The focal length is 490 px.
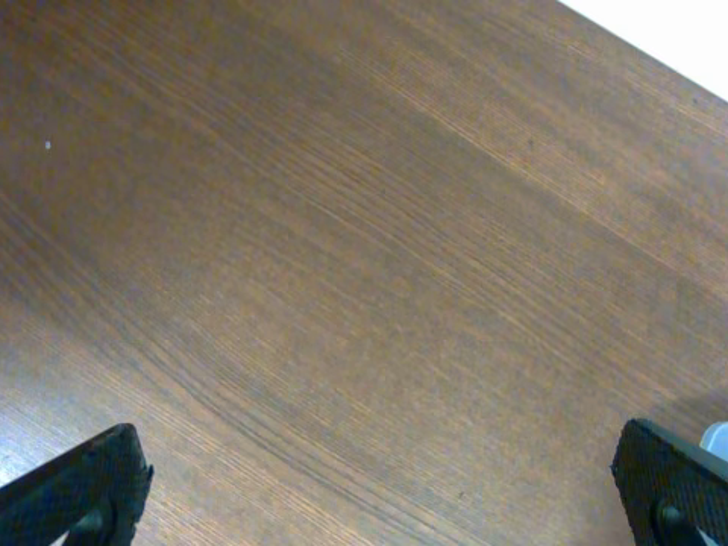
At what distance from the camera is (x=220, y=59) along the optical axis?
1.277ft

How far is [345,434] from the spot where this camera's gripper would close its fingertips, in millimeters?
260

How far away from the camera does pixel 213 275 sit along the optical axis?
361mm

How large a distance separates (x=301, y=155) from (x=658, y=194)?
0.917 feet

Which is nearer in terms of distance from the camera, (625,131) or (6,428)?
(6,428)

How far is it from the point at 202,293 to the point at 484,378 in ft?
0.693

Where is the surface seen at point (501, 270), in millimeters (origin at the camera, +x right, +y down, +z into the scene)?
(102, -2, 362)

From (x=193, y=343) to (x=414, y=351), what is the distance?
0.157 m

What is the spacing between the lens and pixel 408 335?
0.354 meters

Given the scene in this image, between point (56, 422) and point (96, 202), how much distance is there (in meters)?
0.156

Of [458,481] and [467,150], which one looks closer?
[458,481]

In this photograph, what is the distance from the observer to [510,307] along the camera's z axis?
358 millimetres

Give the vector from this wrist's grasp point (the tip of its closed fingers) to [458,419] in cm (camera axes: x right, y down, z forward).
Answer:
(6.4, 6.9, 24.9)

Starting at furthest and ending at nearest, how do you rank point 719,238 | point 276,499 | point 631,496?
point 719,238 > point 276,499 > point 631,496

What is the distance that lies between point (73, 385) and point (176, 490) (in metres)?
0.102

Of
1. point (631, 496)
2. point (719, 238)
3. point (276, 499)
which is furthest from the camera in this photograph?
point (719, 238)

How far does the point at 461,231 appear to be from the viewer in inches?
14.46

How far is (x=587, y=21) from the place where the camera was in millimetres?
395

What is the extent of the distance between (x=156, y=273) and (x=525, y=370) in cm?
27.5

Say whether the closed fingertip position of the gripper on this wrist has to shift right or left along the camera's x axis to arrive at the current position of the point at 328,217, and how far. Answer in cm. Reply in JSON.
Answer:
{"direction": "left", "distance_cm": 3.0}

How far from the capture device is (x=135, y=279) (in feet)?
1.180

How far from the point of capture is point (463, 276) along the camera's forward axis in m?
0.361

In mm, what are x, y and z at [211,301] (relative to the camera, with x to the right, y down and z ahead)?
(-108, 20, 357)

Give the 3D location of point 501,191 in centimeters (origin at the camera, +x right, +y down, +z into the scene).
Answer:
(10.5, -6.2, 37.2)

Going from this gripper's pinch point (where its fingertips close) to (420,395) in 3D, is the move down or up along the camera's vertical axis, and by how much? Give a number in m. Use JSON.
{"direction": "down", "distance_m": 0.052}

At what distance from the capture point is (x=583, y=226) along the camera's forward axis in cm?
36.8
